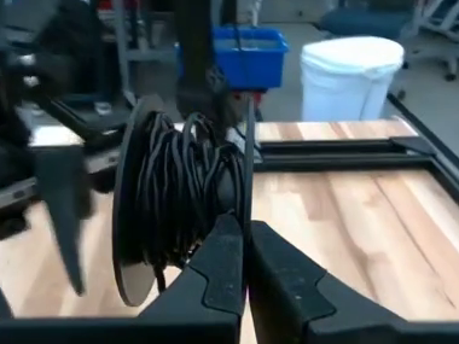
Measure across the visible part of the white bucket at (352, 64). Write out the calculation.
True span ≈ 38.6 cm
Edge pixels: (302, 80), (393, 77)
Span in the image = √((393 − 302)² + (80 − 77)²) = 91 px
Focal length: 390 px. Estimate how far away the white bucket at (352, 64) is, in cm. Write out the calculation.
Depth = focal length × true span ÷ span in the image = 390 × 38.6 ÷ 91 = 165.4 cm
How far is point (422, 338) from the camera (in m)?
0.04
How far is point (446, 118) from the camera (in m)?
2.45
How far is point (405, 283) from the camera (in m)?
0.45
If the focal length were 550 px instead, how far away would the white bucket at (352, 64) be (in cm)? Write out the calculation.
Depth = focal length × true span ÷ span in the image = 550 × 38.6 ÷ 91 = 233.3 cm
